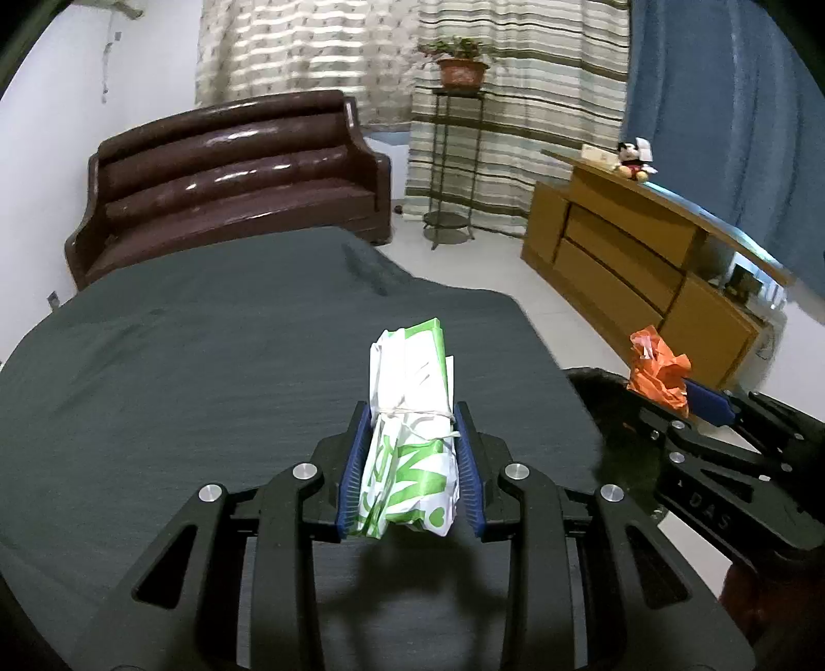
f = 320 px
Q1. closest to cam between the green-and-white plastic bag at (411, 469) and the potted plant at (462, 70)?
A1. green-and-white plastic bag

Q2. width of the green-and-white plastic bag at (411, 469) in inches? Number only.
A2. 1.0

Q3. Work out how far the wooden sideboard at (623, 248) is from the camera's viewpoint. Report lengths in inches. Number only.
A3. 39.2

